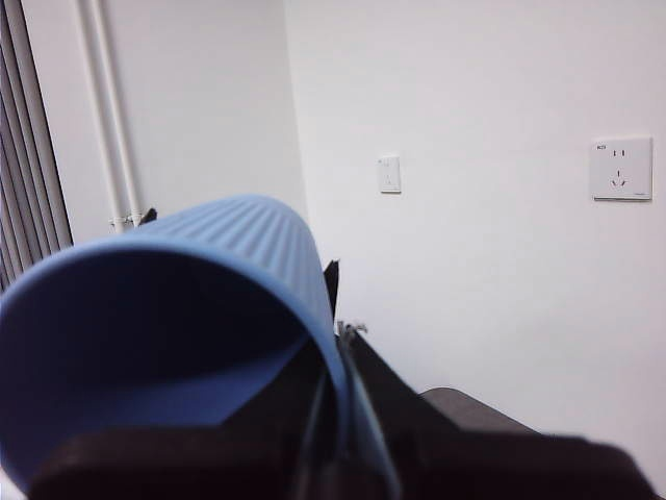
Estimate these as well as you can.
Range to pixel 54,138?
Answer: Maybe 126.3 cm.
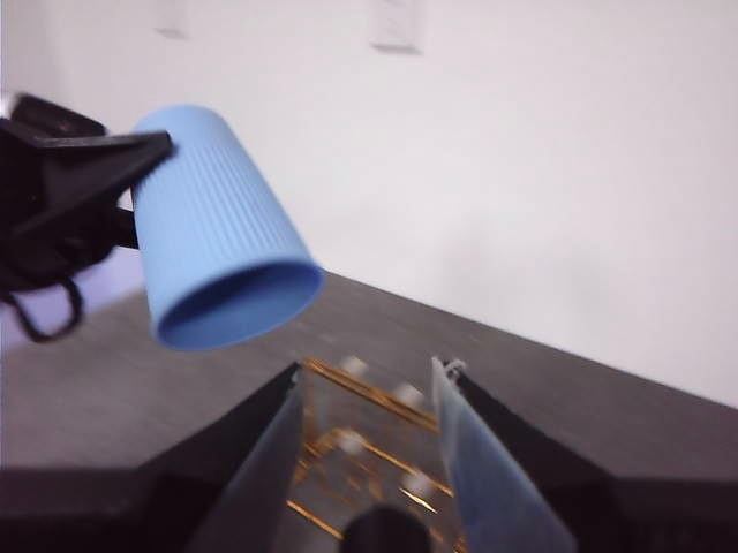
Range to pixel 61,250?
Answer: Maybe 26.5 cm.
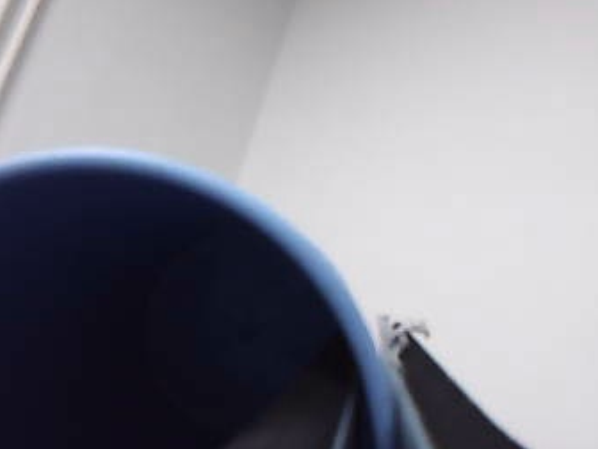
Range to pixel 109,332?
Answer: Maybe 18.2 cm.
